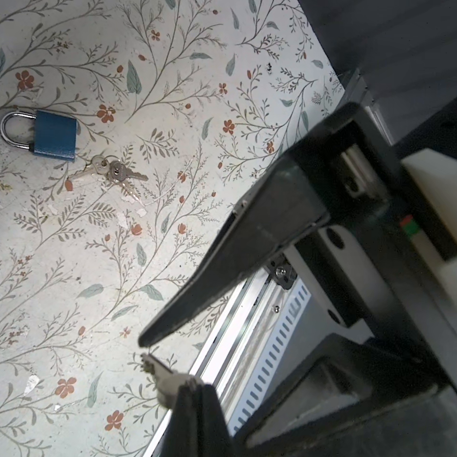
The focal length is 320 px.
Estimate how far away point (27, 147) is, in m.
0.284
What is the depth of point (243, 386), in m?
0.420
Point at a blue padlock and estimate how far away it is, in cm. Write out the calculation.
Position in the image: (54, 126)
Edges: (34, 153), (42, 111)
Size in the image = √((42 − 34)² + (153 − 111)²) = 43 px
Actual size ≈ 3.7 cm
Depth = focal length × actual size / size in the image = 320 × 3.7 / 43 = 27.5 cm
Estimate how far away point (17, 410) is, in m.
0.279
